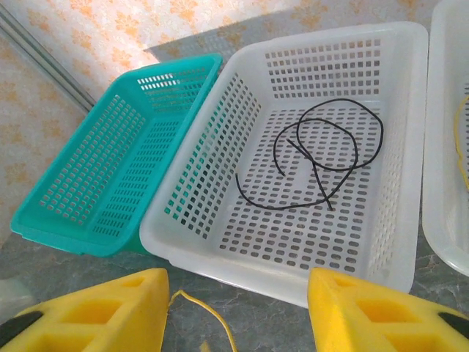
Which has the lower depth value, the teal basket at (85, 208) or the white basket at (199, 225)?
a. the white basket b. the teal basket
a. the white basket
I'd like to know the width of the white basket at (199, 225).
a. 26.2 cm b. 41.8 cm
a. 26.2 cm
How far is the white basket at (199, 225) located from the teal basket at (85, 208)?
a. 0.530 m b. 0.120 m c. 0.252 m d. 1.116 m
c. 0.252 m
